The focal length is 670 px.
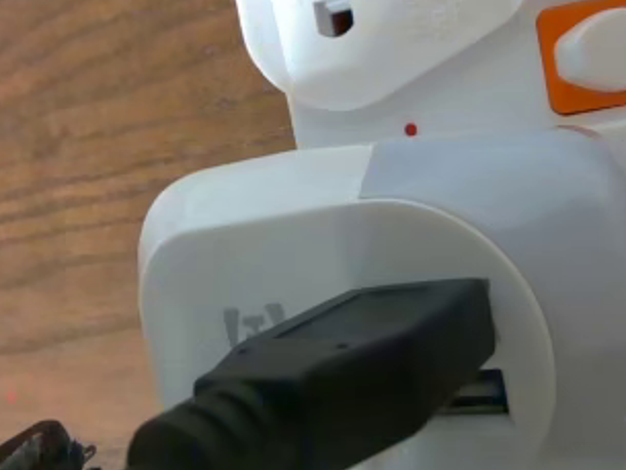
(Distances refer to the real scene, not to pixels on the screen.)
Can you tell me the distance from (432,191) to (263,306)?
0.97 inches

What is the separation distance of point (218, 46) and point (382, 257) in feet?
0.298

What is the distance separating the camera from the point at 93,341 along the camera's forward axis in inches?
7.03

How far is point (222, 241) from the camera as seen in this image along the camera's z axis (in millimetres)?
82

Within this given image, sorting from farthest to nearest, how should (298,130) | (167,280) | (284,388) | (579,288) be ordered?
(298,130)
(167,280)
(579,288)
(284,388)

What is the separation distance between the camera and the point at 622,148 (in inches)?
3.51

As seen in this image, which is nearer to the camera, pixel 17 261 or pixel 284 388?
pixel 284 388

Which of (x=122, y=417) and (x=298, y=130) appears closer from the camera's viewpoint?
(x=298, y=130)

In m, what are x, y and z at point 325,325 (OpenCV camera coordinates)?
(0.001, 0.008, 0.057)

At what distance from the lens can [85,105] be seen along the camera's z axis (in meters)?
0.166

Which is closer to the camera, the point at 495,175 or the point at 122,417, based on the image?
the point at 495,175

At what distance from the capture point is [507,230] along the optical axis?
0.066m

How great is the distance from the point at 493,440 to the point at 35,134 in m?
0.146

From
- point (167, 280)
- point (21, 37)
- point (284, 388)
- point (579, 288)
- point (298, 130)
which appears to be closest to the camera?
point (284, 388)

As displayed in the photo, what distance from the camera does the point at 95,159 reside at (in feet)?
0.550

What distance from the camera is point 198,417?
4.0cm

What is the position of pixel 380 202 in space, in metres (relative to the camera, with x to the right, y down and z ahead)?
(0.007, -0.004, 0.071)

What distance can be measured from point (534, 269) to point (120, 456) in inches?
5.80

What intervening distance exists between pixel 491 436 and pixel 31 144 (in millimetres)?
146

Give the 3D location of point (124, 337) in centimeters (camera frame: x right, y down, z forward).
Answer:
(-4.6, 2.5, 17.3)

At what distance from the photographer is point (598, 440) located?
67 millimetres

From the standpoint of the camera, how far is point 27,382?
192mm

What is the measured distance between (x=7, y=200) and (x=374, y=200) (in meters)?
0.142
